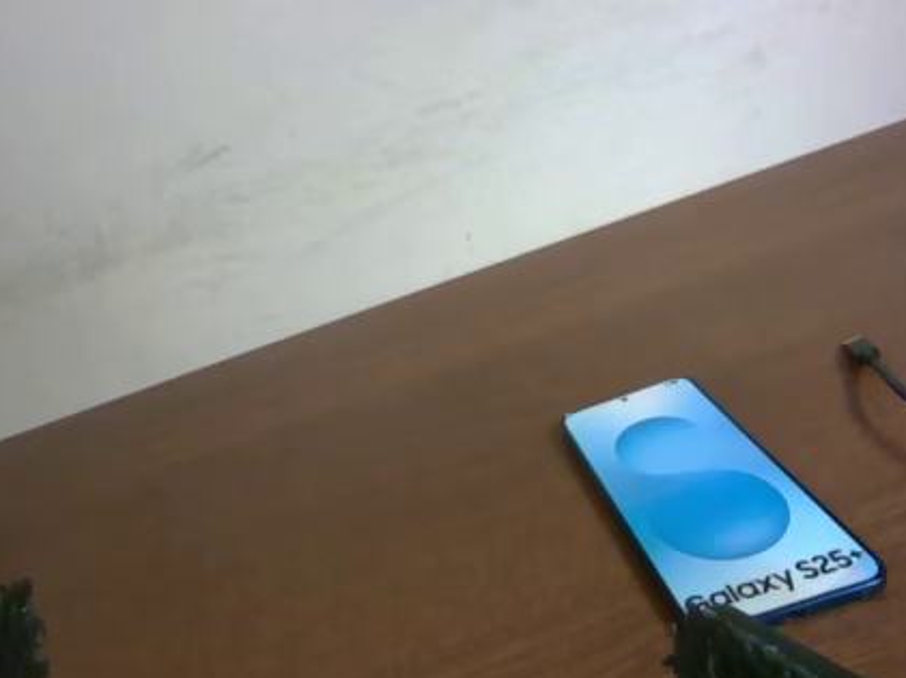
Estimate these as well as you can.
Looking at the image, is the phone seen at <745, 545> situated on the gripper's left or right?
right
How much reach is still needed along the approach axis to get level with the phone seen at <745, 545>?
159 millimetres
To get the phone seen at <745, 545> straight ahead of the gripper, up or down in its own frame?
down
